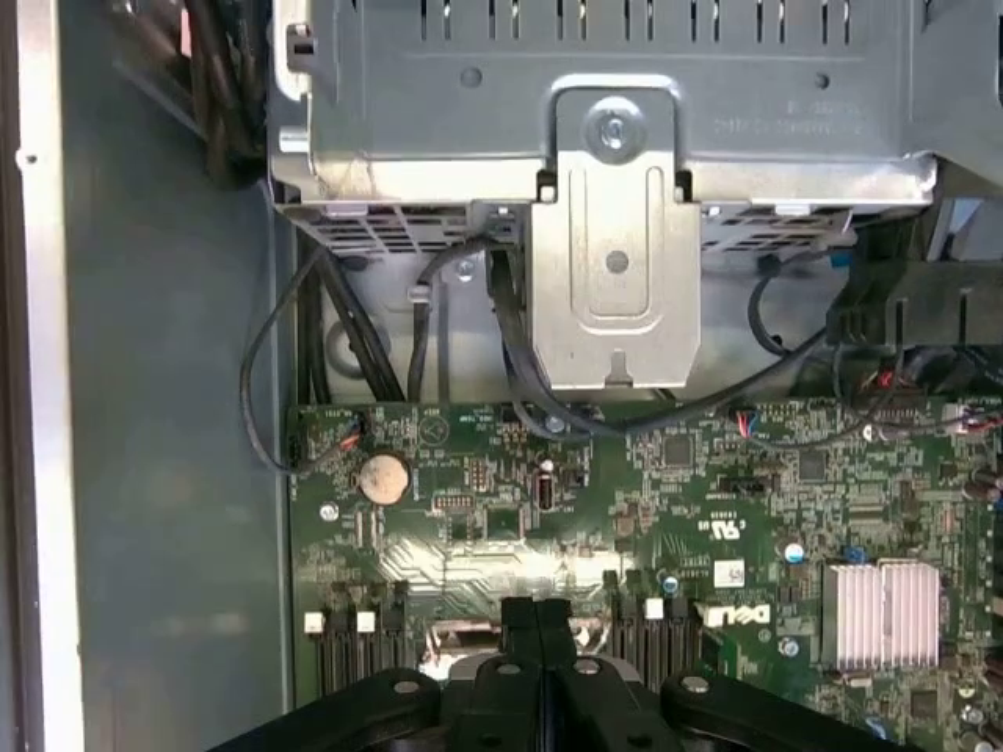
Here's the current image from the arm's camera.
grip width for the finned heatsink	0.05 metres.
